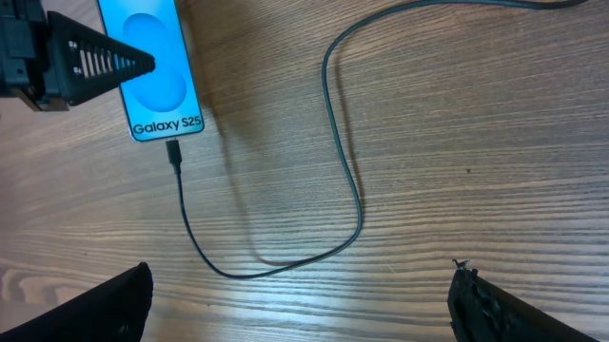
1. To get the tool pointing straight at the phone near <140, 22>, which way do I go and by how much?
left 153 mm; up 78 mm
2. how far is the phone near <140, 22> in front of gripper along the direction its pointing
~247 mm
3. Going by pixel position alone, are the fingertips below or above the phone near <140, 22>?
below
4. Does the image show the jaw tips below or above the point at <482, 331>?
above
